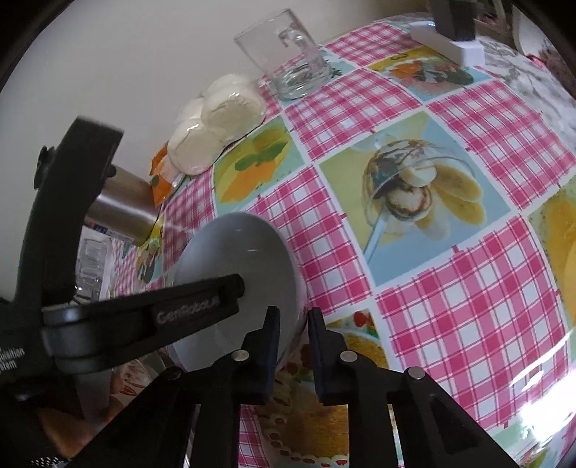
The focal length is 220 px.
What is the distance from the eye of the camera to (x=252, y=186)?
0.225 metres

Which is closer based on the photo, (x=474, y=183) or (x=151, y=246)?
(x=474, y=183)

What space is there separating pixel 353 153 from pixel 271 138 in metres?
0.107

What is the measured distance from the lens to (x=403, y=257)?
126 millimetres

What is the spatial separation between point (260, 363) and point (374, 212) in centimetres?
12.1

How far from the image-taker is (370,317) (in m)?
0.124

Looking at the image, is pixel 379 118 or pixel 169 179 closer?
pixel 379 118

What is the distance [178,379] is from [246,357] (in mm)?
28

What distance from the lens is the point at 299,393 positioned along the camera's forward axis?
127mm

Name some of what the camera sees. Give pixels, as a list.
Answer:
- white power strip [447,42]

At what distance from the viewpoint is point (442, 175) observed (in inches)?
4.99

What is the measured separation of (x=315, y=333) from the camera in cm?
9.3

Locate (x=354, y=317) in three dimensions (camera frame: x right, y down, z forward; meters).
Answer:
(0.042, 0.052, 0.130)

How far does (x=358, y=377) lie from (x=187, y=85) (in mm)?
494

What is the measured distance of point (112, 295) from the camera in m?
0.395

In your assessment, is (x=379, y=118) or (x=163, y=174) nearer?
(x=379, y=118)

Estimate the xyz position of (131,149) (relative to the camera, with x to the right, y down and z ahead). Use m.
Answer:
(-0.358, -0.204, 0.394)

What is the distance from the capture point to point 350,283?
0.459 ft
